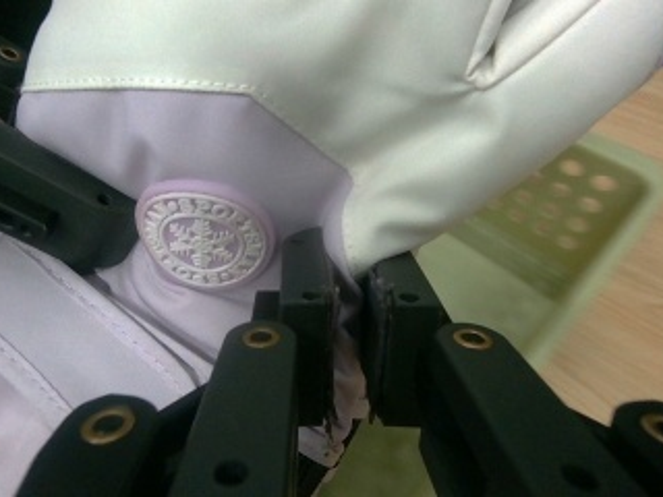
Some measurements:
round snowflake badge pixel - (206,237)
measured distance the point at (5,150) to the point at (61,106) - 19 millimetres
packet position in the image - not in frame
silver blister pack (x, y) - not in this picture
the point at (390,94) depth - 78 millimetres
